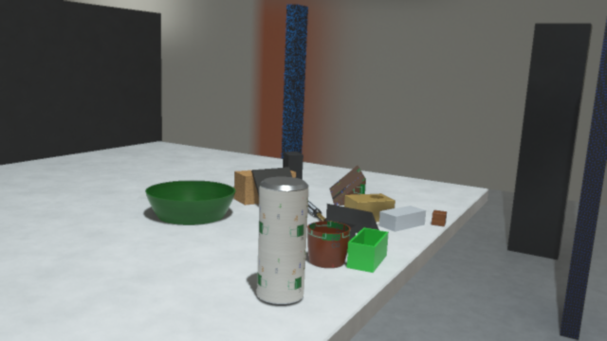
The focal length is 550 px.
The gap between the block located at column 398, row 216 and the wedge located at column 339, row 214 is 2cm.
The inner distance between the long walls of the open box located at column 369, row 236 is 3cm.
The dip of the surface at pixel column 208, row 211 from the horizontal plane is 65°.
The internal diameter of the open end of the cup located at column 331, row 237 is 5cm.
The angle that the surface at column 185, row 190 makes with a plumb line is 23°.
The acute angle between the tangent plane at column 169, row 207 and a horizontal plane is 69°.
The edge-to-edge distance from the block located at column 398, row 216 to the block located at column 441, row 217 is 1cm.
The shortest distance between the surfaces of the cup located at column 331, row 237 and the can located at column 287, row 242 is 7cm.
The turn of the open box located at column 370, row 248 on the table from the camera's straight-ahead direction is 22°.
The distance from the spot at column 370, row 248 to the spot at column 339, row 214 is 18cm.
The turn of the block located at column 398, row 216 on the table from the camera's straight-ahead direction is 51°.
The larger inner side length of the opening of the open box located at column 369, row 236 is 7cm.
